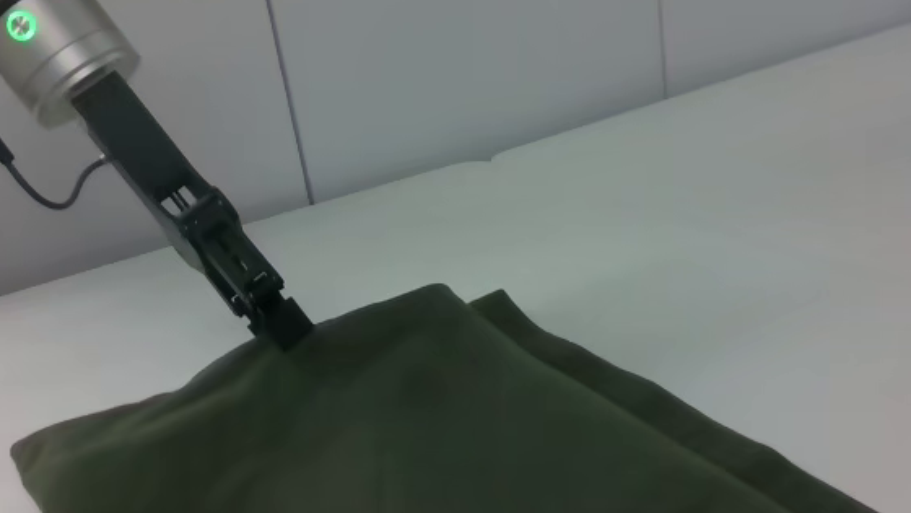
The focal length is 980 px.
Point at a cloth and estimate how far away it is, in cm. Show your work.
Pixel: (436, 479)
Opposite edges: (20, 470), (797, 470)
Size in pixels = 797 − 20 = 777 px
Real size ≈ 33.8 cm
Distance = focal length × real size ÷ size in pixels = 980 × 33.8 ÷ 777 = 42.6 cm
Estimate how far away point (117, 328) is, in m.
0.63
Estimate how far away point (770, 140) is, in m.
0.77
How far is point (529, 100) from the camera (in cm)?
90.9
